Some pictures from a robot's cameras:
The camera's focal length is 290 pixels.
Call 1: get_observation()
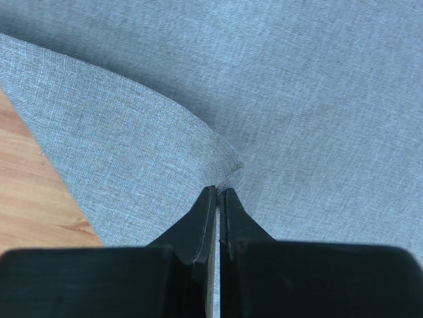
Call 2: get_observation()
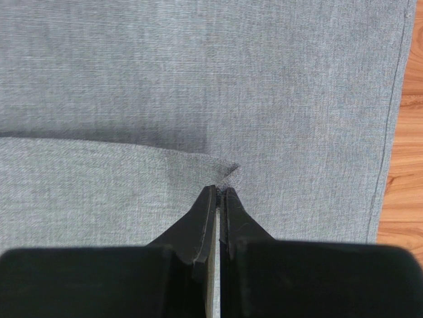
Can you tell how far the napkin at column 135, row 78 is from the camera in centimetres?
approx. 18.3 cm
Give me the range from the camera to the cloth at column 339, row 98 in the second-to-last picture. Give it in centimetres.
approx. 21.5 cm
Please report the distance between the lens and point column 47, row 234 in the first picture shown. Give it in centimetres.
approx. 21.7 cm
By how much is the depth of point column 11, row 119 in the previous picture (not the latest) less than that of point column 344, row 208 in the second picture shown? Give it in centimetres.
5.1 cm
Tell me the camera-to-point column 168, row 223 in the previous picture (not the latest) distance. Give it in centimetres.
approx. 20.7 cm
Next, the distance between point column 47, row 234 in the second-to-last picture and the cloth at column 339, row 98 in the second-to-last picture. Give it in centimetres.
approx. 23.9 cm
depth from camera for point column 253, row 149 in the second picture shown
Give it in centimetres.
approx. 21.3 cm
